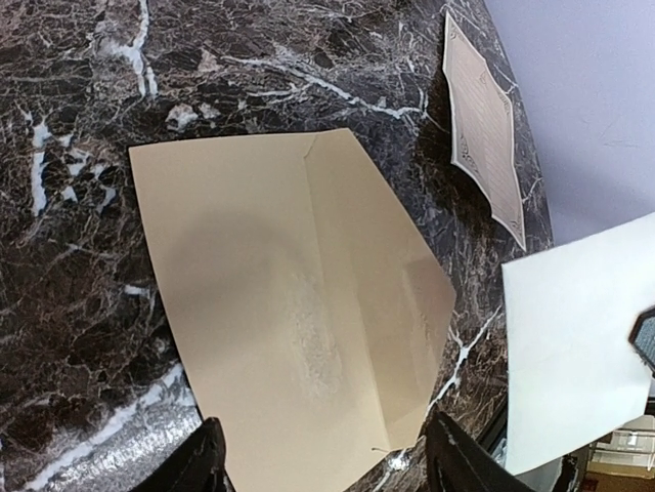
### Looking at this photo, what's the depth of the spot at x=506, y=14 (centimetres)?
53.3 centimetres

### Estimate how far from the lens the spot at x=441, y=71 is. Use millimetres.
321 millimetres

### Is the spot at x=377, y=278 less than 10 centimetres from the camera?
no

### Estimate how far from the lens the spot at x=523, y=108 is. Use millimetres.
525 millimetres

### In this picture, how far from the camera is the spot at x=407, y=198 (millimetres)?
254 millimetres

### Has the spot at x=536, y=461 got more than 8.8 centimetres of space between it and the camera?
yes

